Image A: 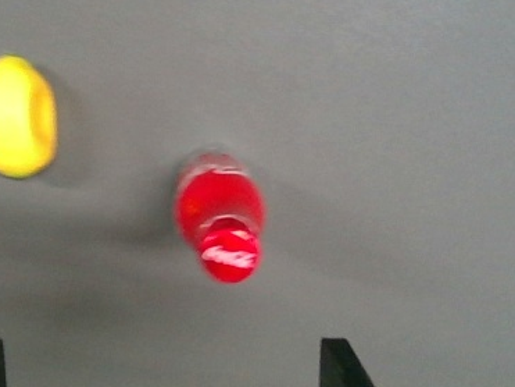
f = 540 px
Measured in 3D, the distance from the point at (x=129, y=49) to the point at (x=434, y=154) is 252 millimetres.
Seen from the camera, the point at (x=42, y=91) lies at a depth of 366 millimetres.
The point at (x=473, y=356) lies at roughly 488 millimetres from the camera.
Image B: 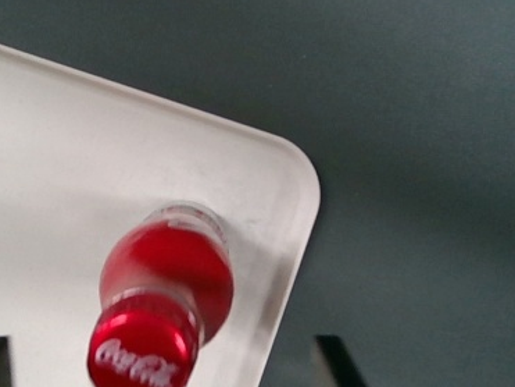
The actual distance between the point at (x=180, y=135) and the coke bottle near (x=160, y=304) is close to 152 millimetres.
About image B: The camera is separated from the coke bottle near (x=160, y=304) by 171 millimetres.
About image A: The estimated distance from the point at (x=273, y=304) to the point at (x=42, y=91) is 247 millimetres.
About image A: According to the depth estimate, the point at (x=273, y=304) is 448 millimetres from the camera.
